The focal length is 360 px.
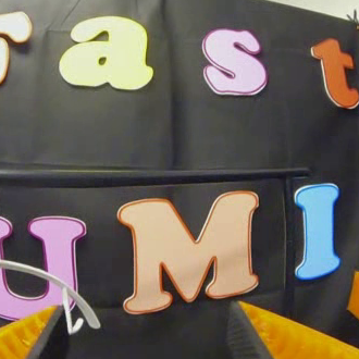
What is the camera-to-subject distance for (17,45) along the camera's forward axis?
723mm

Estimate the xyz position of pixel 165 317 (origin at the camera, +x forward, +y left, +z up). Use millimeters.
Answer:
(713, 24, -346)

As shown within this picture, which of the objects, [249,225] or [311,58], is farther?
[311,58]

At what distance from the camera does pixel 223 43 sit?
35.16 inches

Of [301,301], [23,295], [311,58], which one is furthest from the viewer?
[311,58]

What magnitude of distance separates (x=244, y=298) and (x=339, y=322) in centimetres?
28.5

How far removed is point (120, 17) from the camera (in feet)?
2.674

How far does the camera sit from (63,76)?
741mm

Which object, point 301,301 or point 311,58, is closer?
point 301,301

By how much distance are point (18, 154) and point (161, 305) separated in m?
0.471

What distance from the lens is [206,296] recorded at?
29.26 inches

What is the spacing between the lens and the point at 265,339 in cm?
13.1

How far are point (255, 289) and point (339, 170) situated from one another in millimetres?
423

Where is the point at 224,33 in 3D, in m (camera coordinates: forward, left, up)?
(0.902, -0.136, 0.468)

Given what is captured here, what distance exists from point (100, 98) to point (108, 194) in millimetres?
250

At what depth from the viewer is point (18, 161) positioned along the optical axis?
675 mm

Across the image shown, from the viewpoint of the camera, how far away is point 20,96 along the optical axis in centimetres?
70.4
